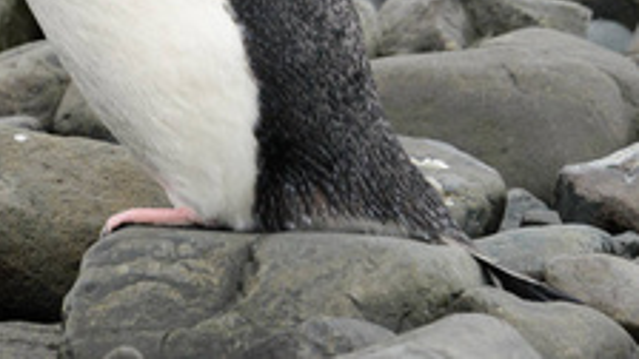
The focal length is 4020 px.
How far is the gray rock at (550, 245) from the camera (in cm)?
890.6
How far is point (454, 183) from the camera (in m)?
9.484
